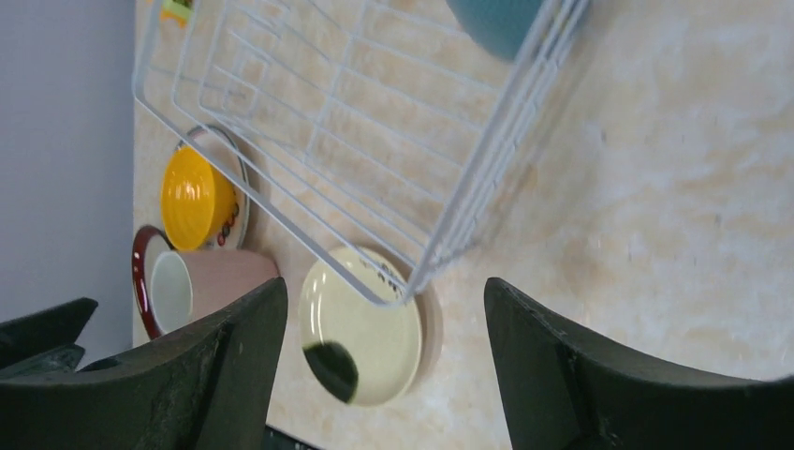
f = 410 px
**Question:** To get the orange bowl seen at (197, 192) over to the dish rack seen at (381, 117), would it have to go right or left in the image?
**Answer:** right

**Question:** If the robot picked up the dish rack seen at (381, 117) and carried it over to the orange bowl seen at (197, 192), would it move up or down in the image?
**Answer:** down

